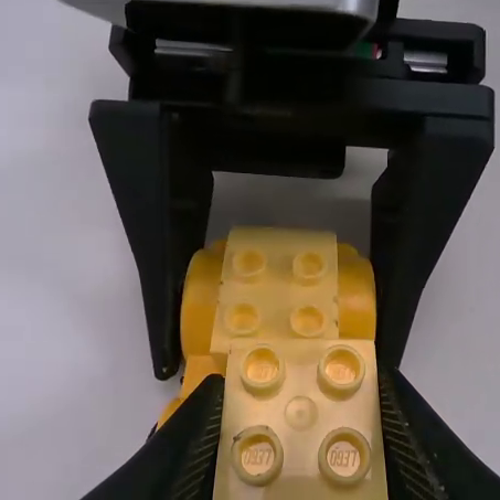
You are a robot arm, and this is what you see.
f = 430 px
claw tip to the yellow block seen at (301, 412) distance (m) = 0.010
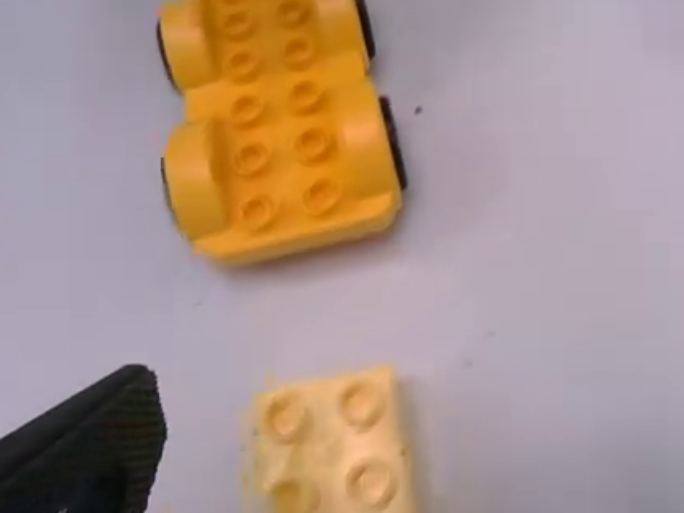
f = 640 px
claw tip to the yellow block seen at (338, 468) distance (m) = 0.053
